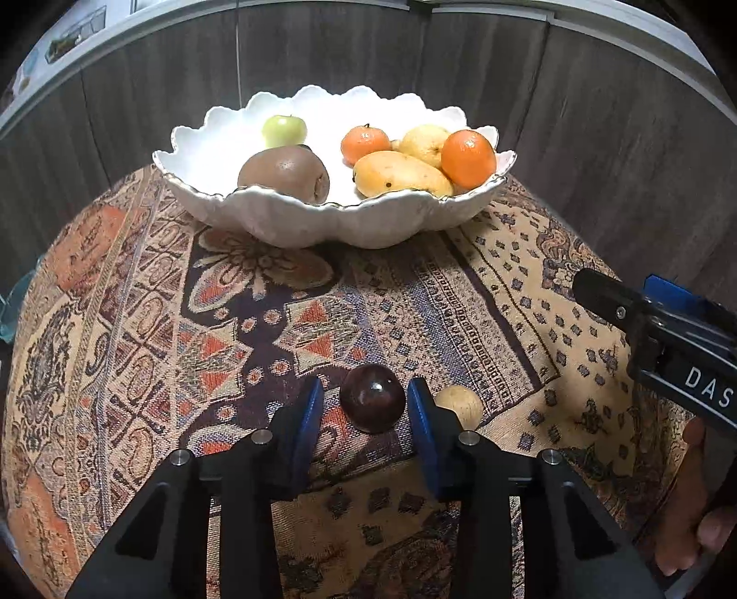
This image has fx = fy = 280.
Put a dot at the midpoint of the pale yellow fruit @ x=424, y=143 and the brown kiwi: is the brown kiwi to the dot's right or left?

Left

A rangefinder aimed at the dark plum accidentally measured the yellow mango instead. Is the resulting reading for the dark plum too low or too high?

Too high

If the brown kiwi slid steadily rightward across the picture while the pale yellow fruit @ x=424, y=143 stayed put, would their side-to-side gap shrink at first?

Yes

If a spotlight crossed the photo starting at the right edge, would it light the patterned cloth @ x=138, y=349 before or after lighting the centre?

After

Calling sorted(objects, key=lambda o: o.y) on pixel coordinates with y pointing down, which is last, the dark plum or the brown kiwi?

The dark plum

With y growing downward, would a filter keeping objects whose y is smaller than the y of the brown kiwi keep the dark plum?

No

